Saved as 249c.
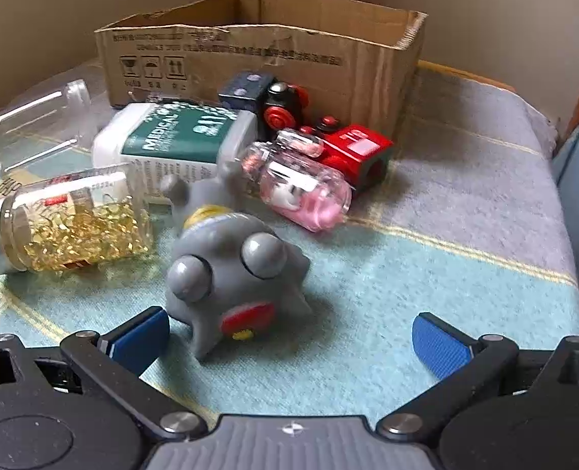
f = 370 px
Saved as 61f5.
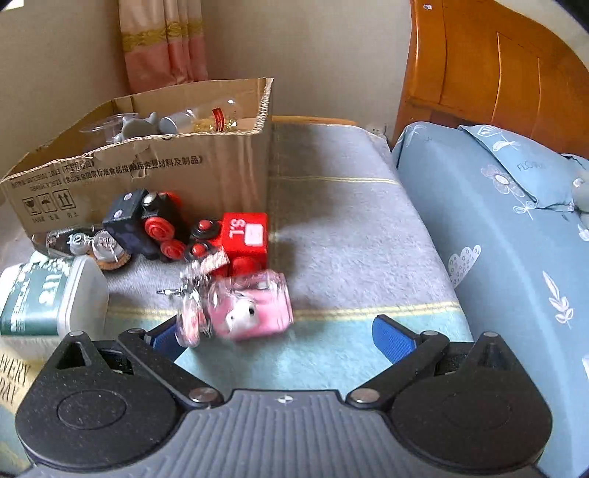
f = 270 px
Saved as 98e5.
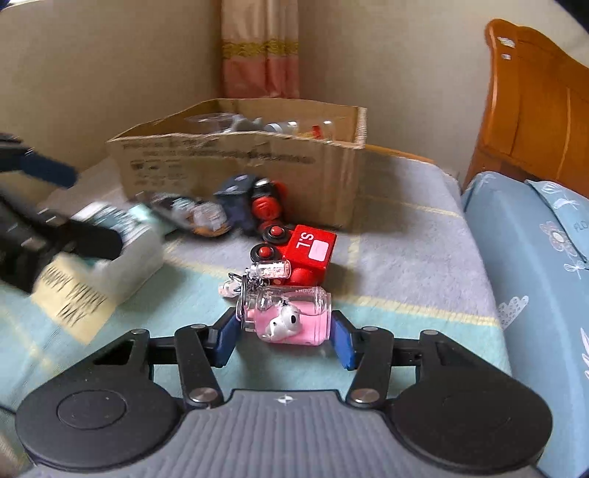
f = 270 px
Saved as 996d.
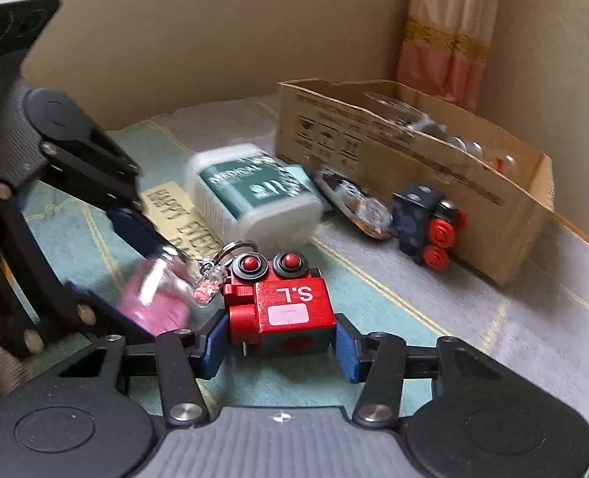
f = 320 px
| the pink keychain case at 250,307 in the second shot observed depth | 125 millimeters |
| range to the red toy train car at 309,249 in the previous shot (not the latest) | 159 millimeters |
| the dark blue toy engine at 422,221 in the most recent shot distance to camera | 201 millimeters |
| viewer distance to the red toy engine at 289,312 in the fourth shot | 128 millimeters |
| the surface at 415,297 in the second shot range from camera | 165 millimeters |
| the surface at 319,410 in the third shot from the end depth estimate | 49 millimeters |
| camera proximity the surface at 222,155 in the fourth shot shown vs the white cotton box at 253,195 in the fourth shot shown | The white cotton box at 253,195 in the fourth shot shown |
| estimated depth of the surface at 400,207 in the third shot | 276 millimeters |
